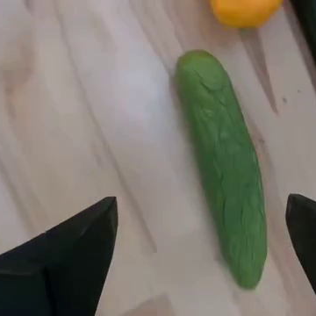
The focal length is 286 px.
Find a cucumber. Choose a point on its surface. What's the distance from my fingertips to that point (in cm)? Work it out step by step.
Where the fingertips would meet: pixel (200, 207), depth ~ 10.9 cm
Cucumber: pixel (226, 158), depth ~ 18.3 cm
Forward = object depth - fingertip depth = 18.3 - 10.9 = 7.4 cm
Right of the fingertips ~ 2.4 cm
Down from the fingertips ~ -1.9 cm
Total distance = sqrt(forward**2 + right**2 + down**2) = sqrt(7.4**2 + 2.4**2 + (-1.9)**2) = 8.0 cm
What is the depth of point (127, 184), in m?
0.206
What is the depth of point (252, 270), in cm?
19.1
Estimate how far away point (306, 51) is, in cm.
22.6
